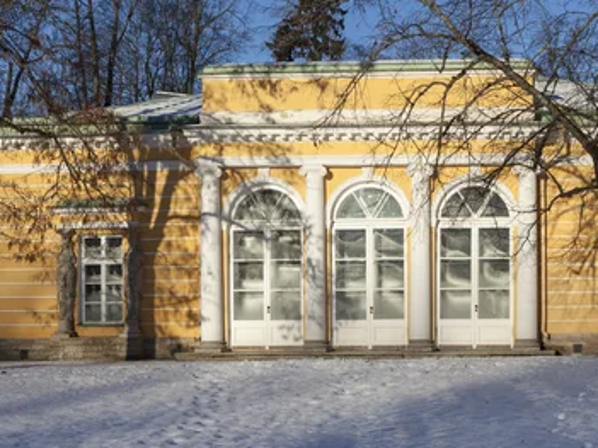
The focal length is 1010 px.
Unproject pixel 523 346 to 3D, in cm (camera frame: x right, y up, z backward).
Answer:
(411, -225, -1822)

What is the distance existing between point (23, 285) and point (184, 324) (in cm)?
336

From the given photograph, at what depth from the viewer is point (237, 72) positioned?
742 inches

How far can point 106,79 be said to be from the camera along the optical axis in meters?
37.0

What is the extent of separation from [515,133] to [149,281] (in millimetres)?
7453

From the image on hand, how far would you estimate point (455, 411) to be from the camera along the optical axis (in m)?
10.0

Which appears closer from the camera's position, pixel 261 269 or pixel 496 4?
pixel 496 4

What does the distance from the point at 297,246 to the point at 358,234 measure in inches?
47.0

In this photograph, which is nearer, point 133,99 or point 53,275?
point 53,275

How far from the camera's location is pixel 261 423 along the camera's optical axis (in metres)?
9.98

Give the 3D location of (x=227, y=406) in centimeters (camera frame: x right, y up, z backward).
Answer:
(-77, -198, -1108)

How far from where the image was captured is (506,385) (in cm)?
1158

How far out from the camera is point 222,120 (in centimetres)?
1889

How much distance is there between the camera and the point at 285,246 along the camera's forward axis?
754 inches

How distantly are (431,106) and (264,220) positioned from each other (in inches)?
150

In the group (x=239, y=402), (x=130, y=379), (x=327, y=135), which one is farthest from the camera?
(x=327, y=135)

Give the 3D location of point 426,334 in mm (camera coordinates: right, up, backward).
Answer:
(2338, -2029, -18370)

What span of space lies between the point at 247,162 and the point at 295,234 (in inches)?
63.5

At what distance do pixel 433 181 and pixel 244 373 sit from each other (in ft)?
20.2

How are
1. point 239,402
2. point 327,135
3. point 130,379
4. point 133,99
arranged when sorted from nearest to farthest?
point 239,402
point 130,379
point 327,135
point 133,99

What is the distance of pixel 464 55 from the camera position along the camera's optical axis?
14.0 metres

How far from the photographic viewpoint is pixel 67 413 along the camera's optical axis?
10.9 m
